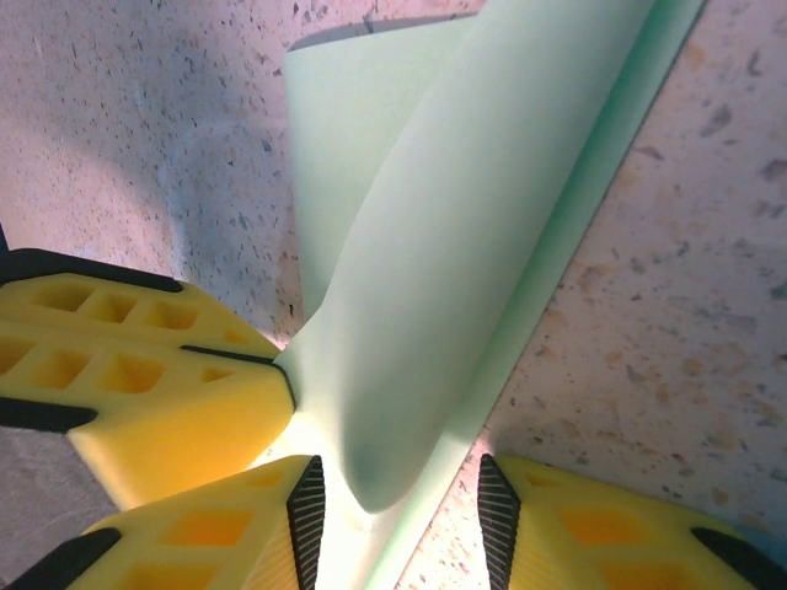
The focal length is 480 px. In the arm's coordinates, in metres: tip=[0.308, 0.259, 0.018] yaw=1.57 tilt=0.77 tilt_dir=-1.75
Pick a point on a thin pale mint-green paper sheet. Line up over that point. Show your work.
Thin pale mint-green paper sheet: at (389, 371)
Where the gripper would land: (443, 449)
Gap right in the image: about -0.009 m
Gap up in the image: about 0.018 m
Image right, in the arm's axes = (cos(yaw), sin(yaw)) = (cos(1.57), sin(1.57)) = (0.001, 1.000)
Image up, in the arm's axes = (-sin(yaw), cos(yaw)) = (-1.000, 0.001)
Move = gap right * image right + gap up * image up = -0.009 * (0.001, 1.000) + 0.018 * (-1.000, 0.001) = (-0.018, -0.009) m
Target = tip + move = (0.308, 0.259) + (-0.018, -0.009) = (0.290, 0.250) m
Length of the move = sqrt((-0.018)^2 + (-0.009)^2) = 0.02012 m
Lined up before the move (within 0.02 m)? 0.02012 >= 0.02, so no
